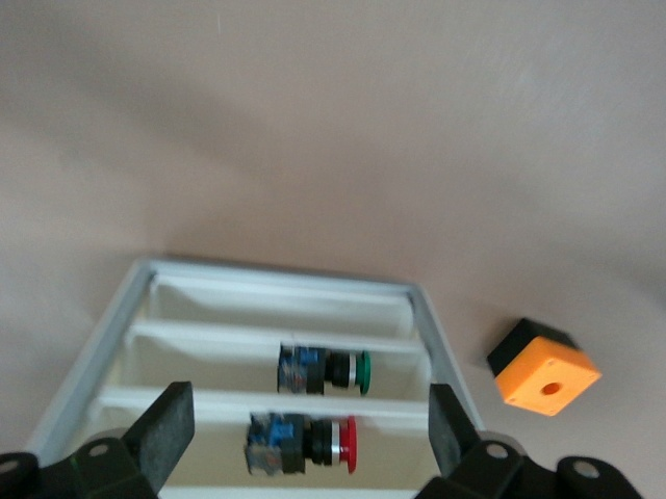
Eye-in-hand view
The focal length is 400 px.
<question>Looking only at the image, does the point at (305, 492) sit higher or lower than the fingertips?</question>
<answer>Lower.</answer>
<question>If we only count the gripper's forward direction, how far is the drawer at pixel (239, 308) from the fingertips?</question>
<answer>Around 237 mm.</answer>
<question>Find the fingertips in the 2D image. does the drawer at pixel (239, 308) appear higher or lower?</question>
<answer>Higher.</answer>
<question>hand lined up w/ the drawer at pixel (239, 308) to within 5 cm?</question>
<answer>No.</answer>
